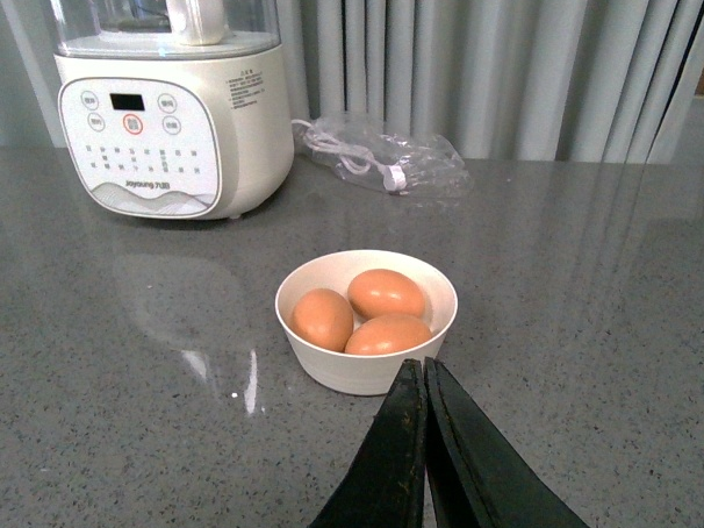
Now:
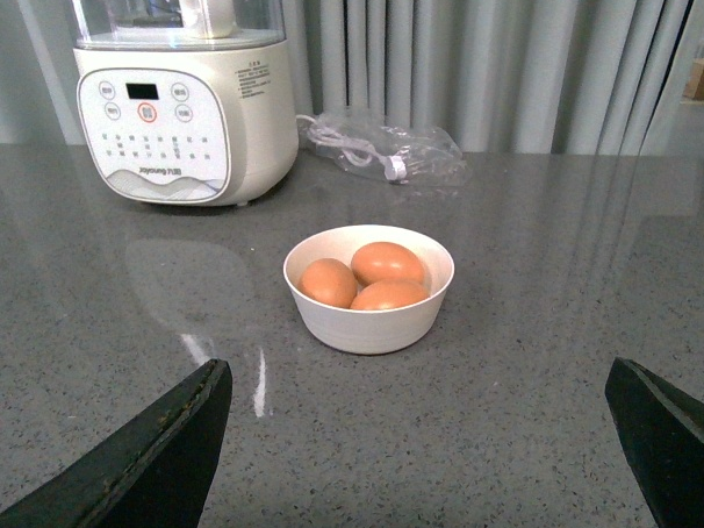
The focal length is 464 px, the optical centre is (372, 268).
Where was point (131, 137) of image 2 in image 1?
[117, 150]
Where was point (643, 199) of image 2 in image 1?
[651, 213]
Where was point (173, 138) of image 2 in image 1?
[161, 151]
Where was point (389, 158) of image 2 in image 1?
[389, 168]
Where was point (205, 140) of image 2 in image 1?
[194, 153]
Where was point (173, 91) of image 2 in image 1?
[160, 102]
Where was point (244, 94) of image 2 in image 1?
[236, 105]
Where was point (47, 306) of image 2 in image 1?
[24, 335]
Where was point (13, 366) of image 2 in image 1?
out of view
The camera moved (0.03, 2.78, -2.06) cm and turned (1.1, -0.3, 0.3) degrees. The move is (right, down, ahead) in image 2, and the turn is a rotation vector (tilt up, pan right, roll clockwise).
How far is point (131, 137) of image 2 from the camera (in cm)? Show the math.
In image 1: (117, 150)
Lens distortion: small
With the camera's turn undone = (117, 150) rotated by (-1.1, 0.3, -0.3) degrees = (121, 161)
Disparity in y = 161 - 137 = 24 px
Pixels from centre = 161 - 268 = -107 px
Depth = (focal length × move down - pixels from centre × move ahead) / disparity = (464 × 2.78 - (-107) × (-2.06)) / 24 = (1289.92 - 220.42) / 24 = 1069.5 / 24 = 44.6 cm
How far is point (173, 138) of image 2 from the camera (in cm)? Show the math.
In image 1: (161, 151)
Lens distortion: small
With the camera's turn undone = (161, 151) rotated by (-1.1, 0.3, -0.3) degrees = (164, 162)
Disparity in y = 162 - 138 = 24 px
Pixels from centre = 162 - 268 = -106 px
Depth = (focal length × move down - pixels from centre × move ahead) / disparity = (464 × 2.78 - (-106) × (-2.06)) / 24 = (1289.92 - 218.36) / 24 = 1071.56 / 24 = 44.6 cm
